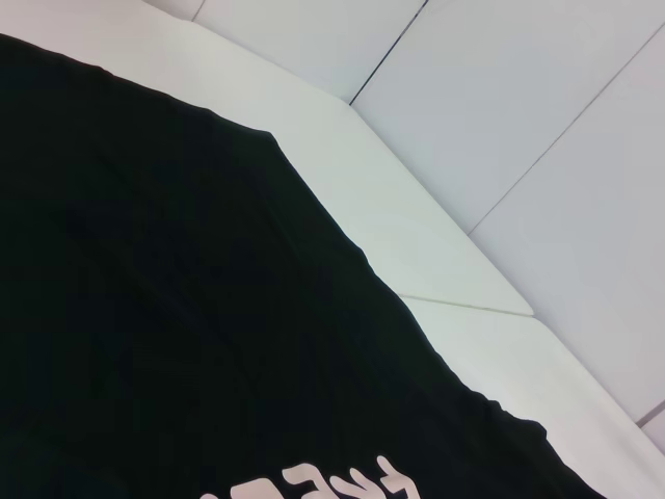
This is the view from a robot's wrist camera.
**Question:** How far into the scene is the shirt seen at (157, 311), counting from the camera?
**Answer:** 402 millimeters

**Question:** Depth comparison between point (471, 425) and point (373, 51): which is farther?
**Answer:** point (373, 51)

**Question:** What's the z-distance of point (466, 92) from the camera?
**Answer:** 1102 millimeters

